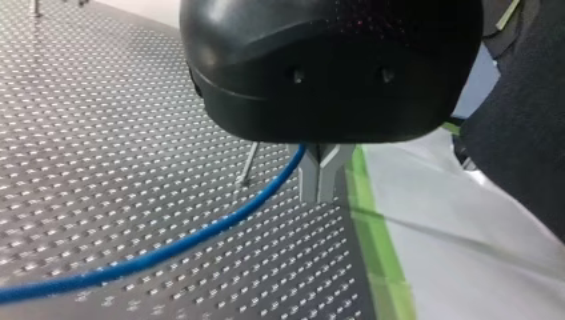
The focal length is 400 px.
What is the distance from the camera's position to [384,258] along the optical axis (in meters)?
0.49

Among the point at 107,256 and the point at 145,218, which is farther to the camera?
the point at 145,218

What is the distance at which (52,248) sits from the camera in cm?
34.9

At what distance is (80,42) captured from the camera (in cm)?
65.9

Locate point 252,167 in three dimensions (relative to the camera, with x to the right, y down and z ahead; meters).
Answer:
(-0.047, -0.007, 0.550)

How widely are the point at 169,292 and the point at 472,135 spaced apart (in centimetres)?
79.0

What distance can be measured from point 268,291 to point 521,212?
1.949 feet

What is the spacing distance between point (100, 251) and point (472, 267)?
18.22 inches

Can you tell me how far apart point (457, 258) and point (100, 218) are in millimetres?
451

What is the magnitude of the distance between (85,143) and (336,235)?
31.5 cm

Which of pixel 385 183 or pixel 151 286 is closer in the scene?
pixel 151 286

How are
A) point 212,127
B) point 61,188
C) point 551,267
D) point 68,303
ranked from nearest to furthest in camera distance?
1. point 68,303
2. point 61,188
3. point 212,127
4. point 551,267

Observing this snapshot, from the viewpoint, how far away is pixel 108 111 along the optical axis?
53.6 centimetres

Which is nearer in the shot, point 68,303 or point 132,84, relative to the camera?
point 68,303

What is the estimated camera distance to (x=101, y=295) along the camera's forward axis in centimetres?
33.2

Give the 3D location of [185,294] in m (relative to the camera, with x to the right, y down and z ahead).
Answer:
(-0.090, 0.107, 0.360)

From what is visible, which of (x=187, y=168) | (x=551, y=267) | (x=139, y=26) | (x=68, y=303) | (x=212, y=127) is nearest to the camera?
(x=68, y=303)

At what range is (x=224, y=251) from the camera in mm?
414

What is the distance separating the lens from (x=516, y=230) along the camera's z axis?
696 millimetres

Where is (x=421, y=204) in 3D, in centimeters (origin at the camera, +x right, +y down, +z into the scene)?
(21.3, 5.0, 64.0)

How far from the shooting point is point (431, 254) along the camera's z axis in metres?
0.54

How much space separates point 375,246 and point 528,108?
1.611 ft

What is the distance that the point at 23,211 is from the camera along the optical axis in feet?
1.21
